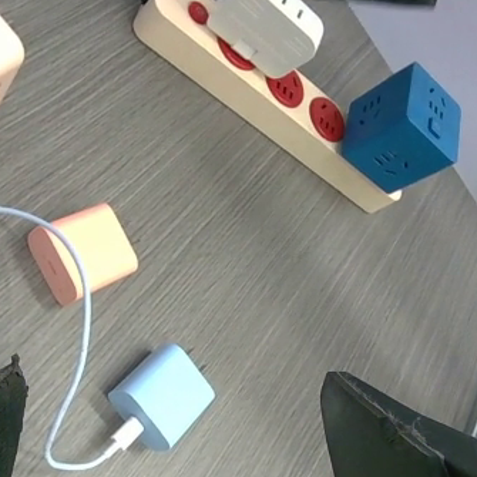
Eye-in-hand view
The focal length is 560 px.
Q1. On which side of the gripper's jaws does the white adapter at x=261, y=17 appear in the photo, left or right?
A1. Right.

Q2. Compared to the white adapter, does the plug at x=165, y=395 lie to the left or the right in this wrist-camera image?
A2. Left.

Q3. Considering only the image's vertical axis, to reach the plug, which way does the white adapter need to move?
A3. Down.

